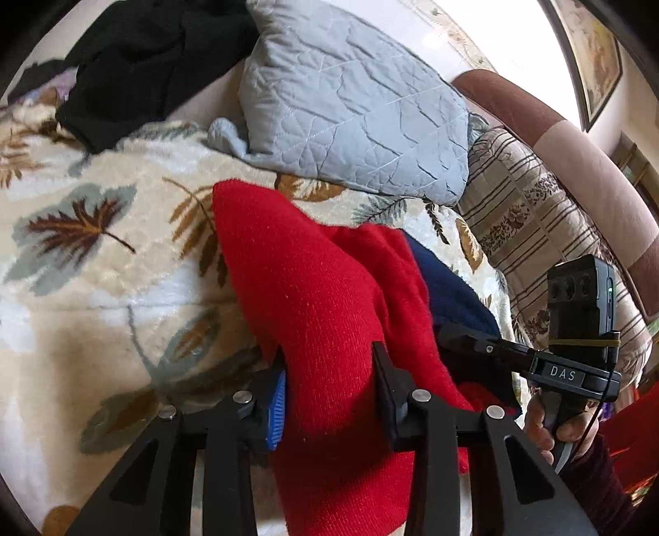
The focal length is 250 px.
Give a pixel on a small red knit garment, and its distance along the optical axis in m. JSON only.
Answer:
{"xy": [313, 297], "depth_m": 0.110}

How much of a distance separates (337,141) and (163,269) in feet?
0.88

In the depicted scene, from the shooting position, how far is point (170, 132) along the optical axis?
0.869 feet

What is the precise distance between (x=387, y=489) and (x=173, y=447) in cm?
8.5

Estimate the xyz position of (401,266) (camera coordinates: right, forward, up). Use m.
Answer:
(0.044, 0.148, 0.011)

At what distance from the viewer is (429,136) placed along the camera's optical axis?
0.42 meters

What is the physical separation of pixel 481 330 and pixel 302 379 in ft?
0.45

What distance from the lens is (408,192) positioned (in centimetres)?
45.8

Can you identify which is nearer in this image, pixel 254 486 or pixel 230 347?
pixel 254 486

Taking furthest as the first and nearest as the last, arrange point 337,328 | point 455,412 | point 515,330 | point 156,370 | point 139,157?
point 515,330 > point 139,157 > point 156,370 > point 337,328 > point 455,412

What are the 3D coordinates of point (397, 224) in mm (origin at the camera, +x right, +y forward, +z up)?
(119, 419, 102)

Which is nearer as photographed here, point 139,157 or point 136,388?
point 136,388

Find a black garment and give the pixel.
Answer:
(144,58)

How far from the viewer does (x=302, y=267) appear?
121 mm

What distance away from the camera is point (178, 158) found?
9.61 inches

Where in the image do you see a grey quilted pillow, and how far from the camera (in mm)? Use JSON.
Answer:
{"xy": [354, 103], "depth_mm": 307}

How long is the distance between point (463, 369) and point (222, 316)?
185 mm

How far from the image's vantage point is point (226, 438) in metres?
0.06

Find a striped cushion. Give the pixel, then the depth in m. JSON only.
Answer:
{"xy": [531, 215], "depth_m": 0.455}

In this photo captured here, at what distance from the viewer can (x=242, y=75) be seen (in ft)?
0.88

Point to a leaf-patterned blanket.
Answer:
[82,256]

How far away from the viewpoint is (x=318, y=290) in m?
0.11
